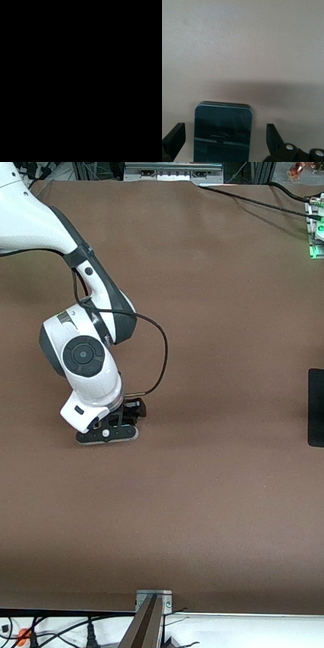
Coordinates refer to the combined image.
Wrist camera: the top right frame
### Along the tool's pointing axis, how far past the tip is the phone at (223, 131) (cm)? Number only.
0.6

